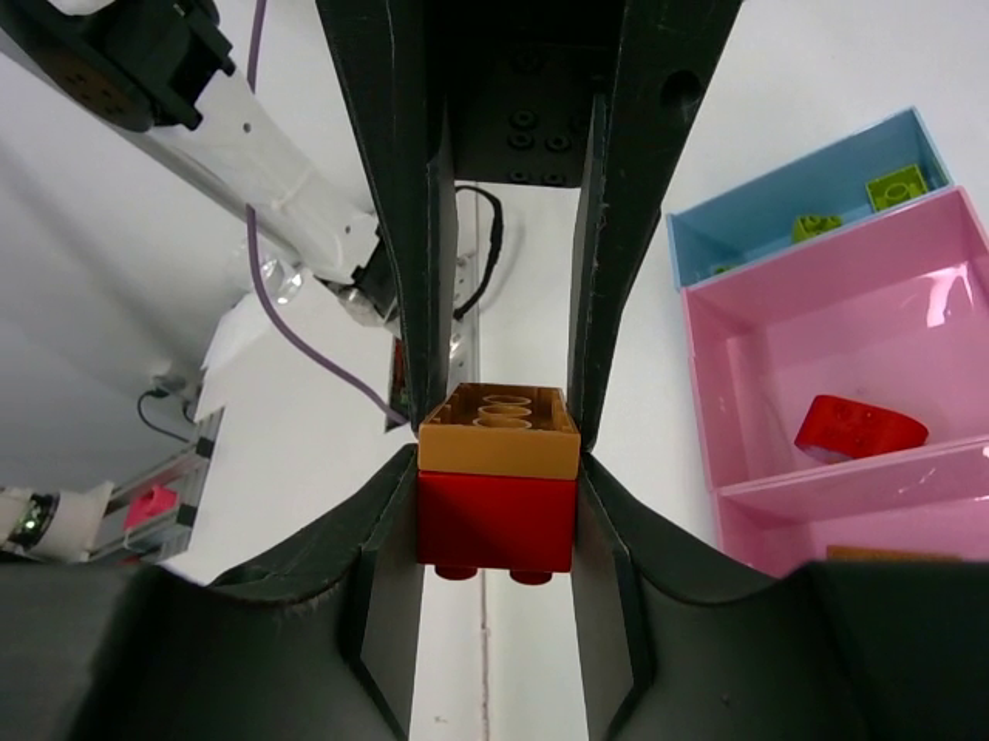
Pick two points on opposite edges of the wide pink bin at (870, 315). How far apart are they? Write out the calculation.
Actual span ≈ 18.7 cm
Edge pixels: (833, 236), (856, 546)
Span in pixels = sqrt((856 - 833)^2 + (546 - 236)^2) = 311 px
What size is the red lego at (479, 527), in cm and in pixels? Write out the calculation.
Actual span ≈ 3.1 cm
Edge pixels: (418, 524), (572, 533)
Span in pixels = sqrt((572 - 418)^2 + (533 - 524)^2) = 154 px
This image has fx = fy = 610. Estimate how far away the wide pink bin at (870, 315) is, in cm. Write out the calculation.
Distance = focal length * actual span / span in pixels = 610 * 18.7 / 311 = 36.7 cm
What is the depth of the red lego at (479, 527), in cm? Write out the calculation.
Distance = focal length * actual span / span in pixels = 610 * 3.1 / 154 = 12.3 cm
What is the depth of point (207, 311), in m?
1.196
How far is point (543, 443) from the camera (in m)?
0.118
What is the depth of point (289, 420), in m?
0.812
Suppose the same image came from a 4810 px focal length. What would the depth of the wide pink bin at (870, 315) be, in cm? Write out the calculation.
Distance = focal length * actual span / span in pixels = 4810 * 18.7 / 311 = 289.2 cm
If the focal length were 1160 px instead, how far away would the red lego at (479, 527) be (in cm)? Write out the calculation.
Distance = focal length * actual span / span in pixels = 1160 * 3.1 / 154 = 23.4 cm
